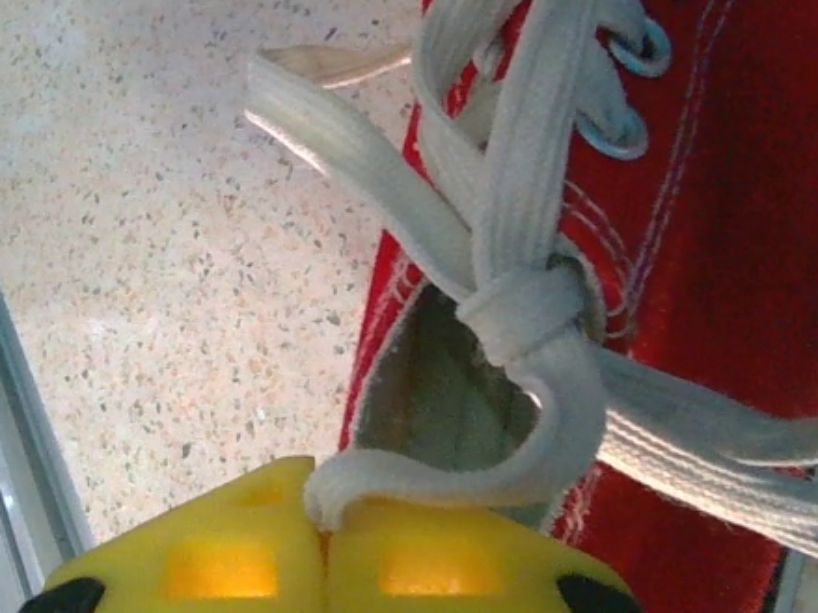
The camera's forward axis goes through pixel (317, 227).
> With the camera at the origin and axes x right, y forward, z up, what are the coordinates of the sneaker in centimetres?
(4.7, 10.6, 0.5)
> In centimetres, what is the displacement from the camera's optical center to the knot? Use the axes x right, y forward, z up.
(2.2, 7.9, -0.9)
